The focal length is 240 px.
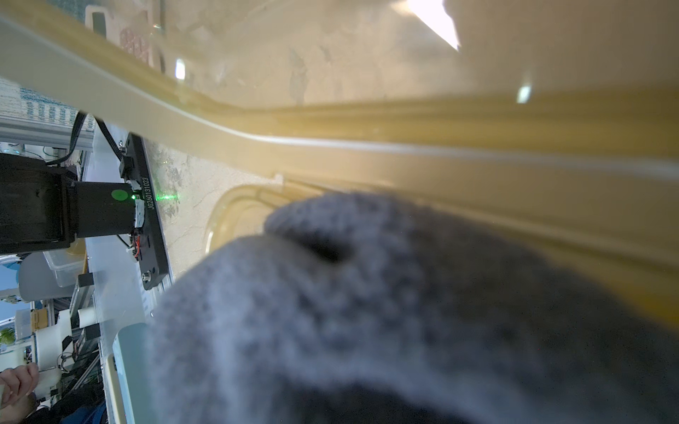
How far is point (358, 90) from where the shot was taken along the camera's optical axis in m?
0.110

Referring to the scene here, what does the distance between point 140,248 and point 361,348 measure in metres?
0.356

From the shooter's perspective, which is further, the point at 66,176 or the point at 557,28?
the point at 66,176

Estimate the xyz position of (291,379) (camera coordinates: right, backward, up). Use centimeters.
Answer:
(-1.0, -5.7, -3.8)

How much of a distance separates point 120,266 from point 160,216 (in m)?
0.212

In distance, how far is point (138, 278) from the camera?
0.342 metres

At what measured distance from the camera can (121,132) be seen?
1.072 feet

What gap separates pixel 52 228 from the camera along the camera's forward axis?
0.267 m

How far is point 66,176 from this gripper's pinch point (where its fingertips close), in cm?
37.8

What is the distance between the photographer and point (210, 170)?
0.664ft

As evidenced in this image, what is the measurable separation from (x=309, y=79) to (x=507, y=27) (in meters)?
0.084

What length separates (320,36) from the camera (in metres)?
0.116

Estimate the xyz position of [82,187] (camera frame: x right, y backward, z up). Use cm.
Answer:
(-30.1, -28.3, 2.5)

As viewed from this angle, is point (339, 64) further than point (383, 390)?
Yes

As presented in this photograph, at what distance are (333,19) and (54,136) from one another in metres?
0.761

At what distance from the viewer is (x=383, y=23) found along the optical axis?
9.7cm

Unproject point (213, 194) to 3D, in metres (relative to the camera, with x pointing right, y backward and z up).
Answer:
(-0.103, -0.201, 0.012)

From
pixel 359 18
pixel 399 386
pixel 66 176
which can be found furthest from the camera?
pixel 66 176

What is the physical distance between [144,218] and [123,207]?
0.128ft

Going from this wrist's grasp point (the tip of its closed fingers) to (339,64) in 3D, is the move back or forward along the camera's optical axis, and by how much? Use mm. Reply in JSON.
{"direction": "forward", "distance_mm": 18}

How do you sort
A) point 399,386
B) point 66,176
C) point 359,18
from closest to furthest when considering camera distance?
point 399,386 < point 359,18 < point 66,176

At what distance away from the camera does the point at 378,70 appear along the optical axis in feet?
0.337

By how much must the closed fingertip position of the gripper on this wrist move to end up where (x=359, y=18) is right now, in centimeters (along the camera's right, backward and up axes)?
(1.0, -0.8, 12.8)

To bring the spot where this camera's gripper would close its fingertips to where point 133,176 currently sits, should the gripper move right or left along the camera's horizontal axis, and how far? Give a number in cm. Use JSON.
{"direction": "left", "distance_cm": 26.1}

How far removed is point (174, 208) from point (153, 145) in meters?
0.087

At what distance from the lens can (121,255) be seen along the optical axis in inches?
15.39

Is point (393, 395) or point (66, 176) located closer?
point (393, 395)
